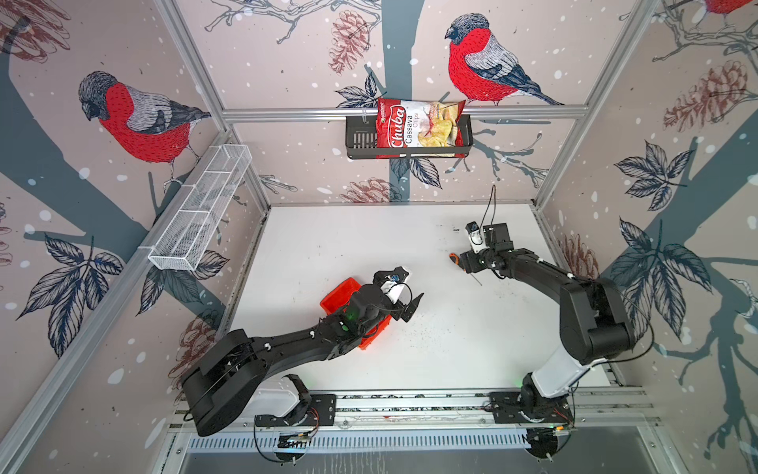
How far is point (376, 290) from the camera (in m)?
0.64
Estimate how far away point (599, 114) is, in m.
0.93
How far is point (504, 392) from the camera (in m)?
0.77
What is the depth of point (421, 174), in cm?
118.7
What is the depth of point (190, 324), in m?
0.82
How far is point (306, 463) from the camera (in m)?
0.68
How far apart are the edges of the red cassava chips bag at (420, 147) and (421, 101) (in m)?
0.14
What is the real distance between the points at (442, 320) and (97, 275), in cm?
84.3
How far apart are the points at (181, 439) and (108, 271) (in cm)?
45.8
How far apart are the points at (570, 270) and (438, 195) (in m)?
0.58
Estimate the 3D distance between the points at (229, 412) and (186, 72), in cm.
88.2
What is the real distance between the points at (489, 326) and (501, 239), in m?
0.31
